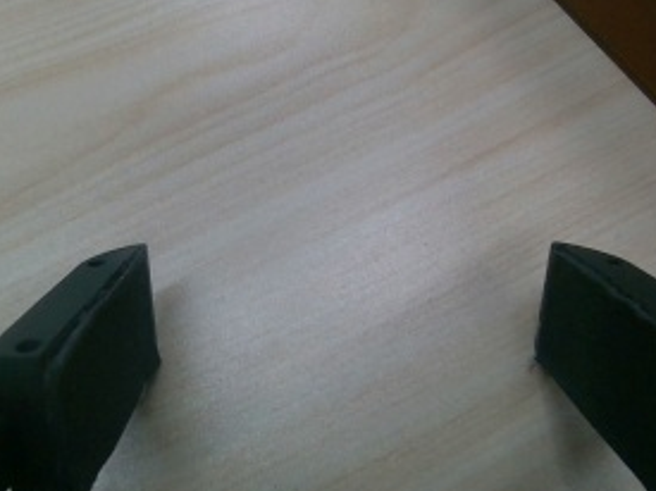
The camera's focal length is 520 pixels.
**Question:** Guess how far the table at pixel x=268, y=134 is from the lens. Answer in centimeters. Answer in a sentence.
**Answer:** In this image, the depth of the table at pixel x=268, y=134 is roughly 12.7 centimeters.

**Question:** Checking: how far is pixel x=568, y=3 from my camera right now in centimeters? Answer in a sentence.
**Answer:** The depth of pixel x=568, y=3 is 14.3 centimeters.

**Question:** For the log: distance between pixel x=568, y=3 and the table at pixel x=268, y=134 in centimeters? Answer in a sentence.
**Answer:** From pixel x=568, y=3 to the table at pixel x=268, y=134 it is 9.0 centimeters.

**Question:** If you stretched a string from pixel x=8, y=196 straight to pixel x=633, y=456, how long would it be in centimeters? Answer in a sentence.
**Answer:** Measured in 3D, the distance from pixel x=8, y=196 to pixel x=633, y=456 is 13.2 centimeters.

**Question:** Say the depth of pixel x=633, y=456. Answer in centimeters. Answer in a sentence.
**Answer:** The distance between the camera and pixel x=633, y=456 comes out to 7.3 centimeters.

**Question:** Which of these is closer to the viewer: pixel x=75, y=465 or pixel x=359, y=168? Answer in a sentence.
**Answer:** Of pixel x=75, y=465 and pixel x=359, y=168, the shallower in depth is pixel x=75, y=465.

